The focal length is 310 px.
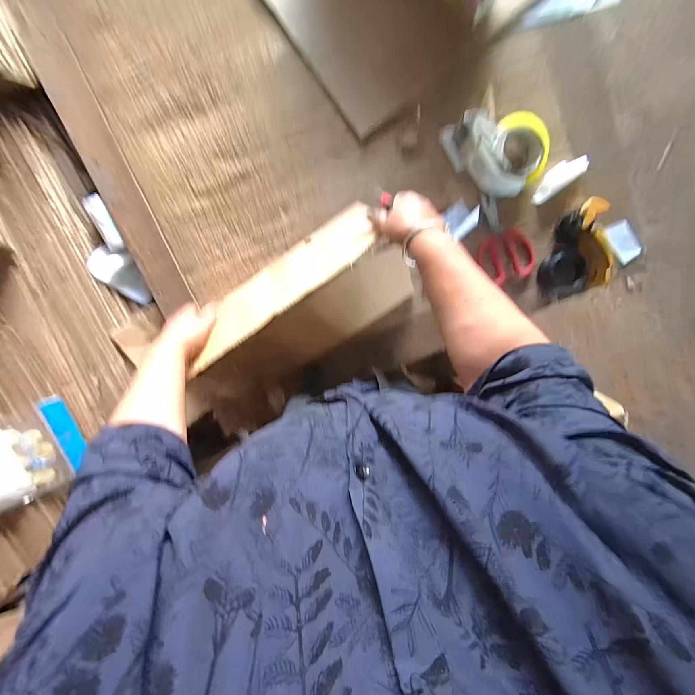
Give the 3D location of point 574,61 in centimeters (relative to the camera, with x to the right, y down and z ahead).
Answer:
(40.8, -51.5, 55.0)

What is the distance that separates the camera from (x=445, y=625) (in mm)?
138

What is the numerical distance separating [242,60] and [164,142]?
21.7 centimetres

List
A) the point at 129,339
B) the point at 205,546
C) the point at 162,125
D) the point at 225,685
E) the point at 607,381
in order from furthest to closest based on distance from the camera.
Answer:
the point at 607,381, the point at 129,339, the point at 162,125, the point at 205,546, the point at 225,685

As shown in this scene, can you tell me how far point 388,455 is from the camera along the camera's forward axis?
241 mm

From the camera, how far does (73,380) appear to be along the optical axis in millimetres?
607

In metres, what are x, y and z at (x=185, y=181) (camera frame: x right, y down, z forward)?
(-0.333, -0.342, 0.629)

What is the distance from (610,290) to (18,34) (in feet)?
6.337

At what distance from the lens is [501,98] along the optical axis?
1.908 ft

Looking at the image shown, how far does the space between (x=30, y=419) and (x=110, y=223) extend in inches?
16.10

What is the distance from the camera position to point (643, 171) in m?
1.190

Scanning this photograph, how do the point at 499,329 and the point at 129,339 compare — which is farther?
the point at 129,339

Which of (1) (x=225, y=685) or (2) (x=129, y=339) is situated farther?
(2) (x=129, y=339)

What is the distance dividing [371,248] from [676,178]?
4.787ft

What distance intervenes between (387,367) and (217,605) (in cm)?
55.8

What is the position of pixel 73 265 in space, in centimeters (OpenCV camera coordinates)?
(-57.0, -17.1, 63.8)

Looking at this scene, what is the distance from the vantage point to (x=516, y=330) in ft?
1.039

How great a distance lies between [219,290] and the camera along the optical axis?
26.37 inches

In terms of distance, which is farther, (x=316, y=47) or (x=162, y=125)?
(x=162, y=125)

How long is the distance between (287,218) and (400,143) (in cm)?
26.4

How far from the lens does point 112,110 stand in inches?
23.49

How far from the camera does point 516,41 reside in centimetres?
54.6

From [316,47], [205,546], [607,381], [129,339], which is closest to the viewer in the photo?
[205,546]
